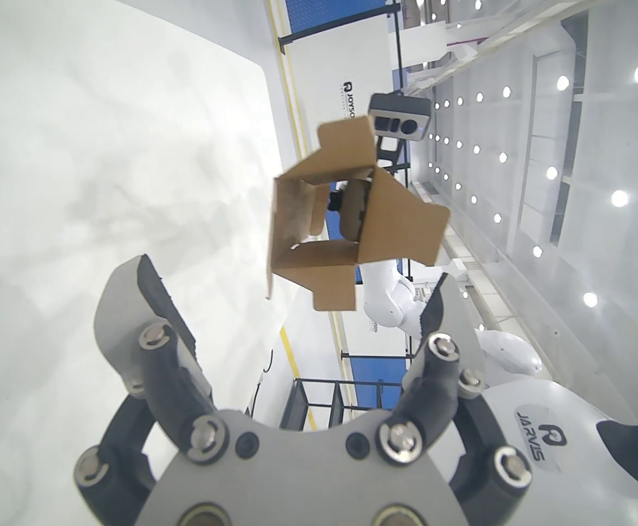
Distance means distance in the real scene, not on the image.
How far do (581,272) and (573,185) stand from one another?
48.38 inches

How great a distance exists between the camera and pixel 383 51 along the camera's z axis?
7.865ft

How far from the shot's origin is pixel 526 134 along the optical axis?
4266 millimetres

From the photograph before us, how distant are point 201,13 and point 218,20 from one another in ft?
0.652

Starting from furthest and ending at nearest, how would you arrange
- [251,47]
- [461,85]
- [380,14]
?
[461,85], [380,14], [251,47]

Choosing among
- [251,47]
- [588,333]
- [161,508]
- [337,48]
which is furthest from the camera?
[588,333]

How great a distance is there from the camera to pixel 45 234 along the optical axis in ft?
0.578

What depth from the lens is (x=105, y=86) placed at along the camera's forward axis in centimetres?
22.4

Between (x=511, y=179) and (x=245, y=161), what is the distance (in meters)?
5.760

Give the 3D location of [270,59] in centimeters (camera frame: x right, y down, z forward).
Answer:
(-44.6, -188.8, 231.7)

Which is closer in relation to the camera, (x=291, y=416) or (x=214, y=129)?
(x=214, y=129)

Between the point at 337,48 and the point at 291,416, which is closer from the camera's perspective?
the point at 291,416

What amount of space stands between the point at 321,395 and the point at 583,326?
154.24 inches

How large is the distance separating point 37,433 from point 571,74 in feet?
18.067

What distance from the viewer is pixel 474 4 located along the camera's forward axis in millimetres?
4324

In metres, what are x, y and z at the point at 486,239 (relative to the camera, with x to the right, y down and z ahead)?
(3.616, -0.509, 5.657)

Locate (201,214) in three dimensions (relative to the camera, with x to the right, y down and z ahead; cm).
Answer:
(-17.0, -7.1, 36.7)

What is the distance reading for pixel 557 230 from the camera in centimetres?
406.4

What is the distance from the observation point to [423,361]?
79mm

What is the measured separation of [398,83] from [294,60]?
3.558 feet

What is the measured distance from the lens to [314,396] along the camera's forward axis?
8.497ft

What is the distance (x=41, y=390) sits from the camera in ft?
0.542

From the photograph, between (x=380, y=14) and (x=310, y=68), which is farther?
(x=310, y=68)
